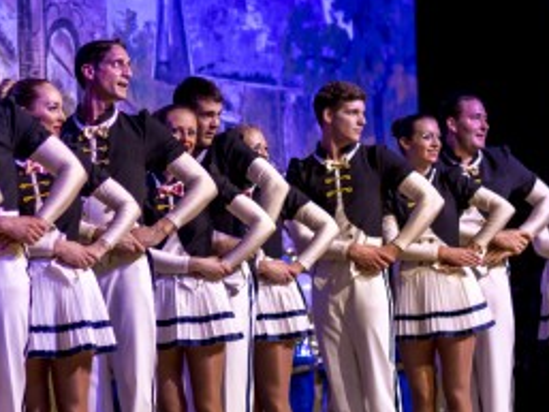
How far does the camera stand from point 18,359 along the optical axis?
6.12 metres

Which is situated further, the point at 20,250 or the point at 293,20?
the point at 293,20

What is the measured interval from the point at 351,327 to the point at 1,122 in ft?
6.59

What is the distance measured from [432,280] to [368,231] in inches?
18.7

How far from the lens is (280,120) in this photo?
1024 cm

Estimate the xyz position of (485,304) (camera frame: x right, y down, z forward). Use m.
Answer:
(0.87, 0.40, 8.13)

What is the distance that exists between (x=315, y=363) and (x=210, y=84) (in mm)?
2709

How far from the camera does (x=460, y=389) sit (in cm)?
799

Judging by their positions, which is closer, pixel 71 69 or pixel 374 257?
pixel 374 257

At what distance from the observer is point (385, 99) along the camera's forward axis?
11.1 metres

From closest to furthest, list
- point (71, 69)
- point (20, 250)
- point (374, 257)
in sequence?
point (20, 250)
point (374, 257)
point (71, 69)

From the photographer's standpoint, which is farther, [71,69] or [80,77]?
[71,69]

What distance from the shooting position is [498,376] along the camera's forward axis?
8324 millimetres

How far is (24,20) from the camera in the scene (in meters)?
8.87

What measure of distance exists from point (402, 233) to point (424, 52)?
13.5 feet

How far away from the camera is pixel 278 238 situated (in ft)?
25.5

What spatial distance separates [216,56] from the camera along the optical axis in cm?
988

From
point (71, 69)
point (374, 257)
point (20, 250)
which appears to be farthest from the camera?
point (71, 69)

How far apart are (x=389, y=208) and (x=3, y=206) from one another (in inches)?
87.1

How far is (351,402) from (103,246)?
1.72m

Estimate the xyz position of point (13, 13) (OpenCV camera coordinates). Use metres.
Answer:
(-1.17, -0.87, 8.81)

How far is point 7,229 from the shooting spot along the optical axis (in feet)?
20.0

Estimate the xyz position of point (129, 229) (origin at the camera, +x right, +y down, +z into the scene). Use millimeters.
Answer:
(-486, 79, 6556)
